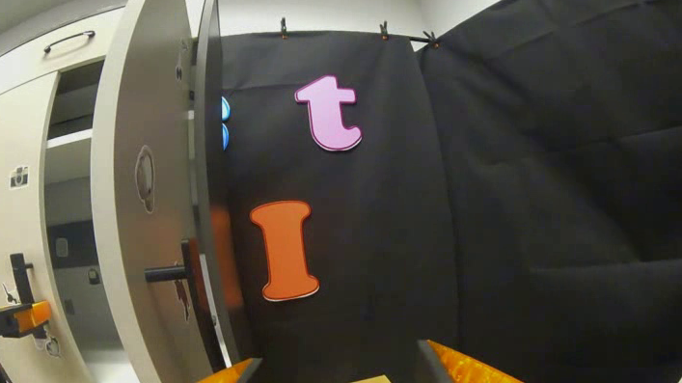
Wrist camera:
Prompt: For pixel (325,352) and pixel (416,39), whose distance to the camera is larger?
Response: The farther one is pixel (416,39).

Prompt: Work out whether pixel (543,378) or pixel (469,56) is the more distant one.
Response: The farther one is pixel (469,56).

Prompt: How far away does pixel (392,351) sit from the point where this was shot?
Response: About 78.4 cm from the camera.

